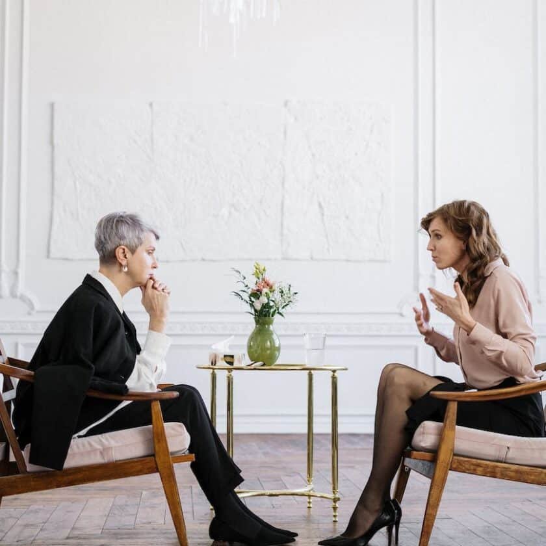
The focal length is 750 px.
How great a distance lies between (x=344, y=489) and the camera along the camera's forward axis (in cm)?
361

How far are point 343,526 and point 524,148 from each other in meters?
3.79

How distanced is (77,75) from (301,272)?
2.20 m

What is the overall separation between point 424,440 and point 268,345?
37.2 inches

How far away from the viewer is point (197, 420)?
8.41ft

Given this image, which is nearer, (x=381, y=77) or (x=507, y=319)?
(x=507, y=319)

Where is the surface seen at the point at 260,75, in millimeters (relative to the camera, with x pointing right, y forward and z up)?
(-90, 5574, 1476)

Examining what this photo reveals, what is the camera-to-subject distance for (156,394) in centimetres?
240

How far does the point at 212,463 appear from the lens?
8.36ft

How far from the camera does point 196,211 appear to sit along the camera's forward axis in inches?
215

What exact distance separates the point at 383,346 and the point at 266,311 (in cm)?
244

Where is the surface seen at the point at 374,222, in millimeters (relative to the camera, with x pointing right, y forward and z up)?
(760, 5570, 377)

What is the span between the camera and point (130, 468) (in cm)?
240

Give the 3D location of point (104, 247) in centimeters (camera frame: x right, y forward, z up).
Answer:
(-61, 270, 9)

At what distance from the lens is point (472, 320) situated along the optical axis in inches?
98.2

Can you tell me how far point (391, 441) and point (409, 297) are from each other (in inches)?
121

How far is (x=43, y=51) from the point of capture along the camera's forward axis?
17.9ft

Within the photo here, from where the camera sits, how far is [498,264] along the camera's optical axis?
2660mm

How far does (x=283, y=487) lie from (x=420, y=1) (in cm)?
385

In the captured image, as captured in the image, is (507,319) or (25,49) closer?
(507,319)
